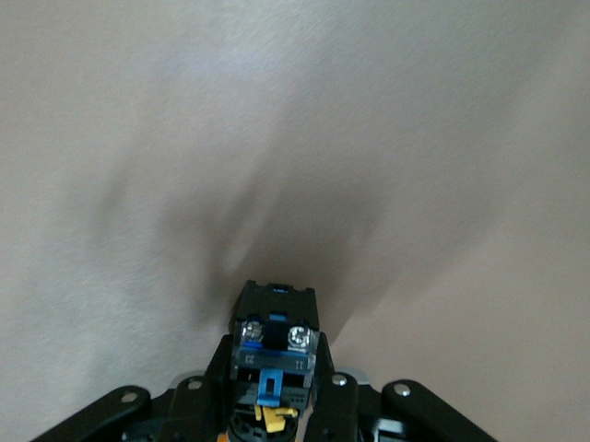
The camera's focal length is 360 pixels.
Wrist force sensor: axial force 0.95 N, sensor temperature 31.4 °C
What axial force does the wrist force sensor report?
0.95 N
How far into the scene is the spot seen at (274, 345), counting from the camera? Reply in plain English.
It's about 124 millimetres away.
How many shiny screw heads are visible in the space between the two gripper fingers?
Two
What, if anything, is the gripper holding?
A small electrical component
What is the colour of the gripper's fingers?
The gripper's fingers are black.
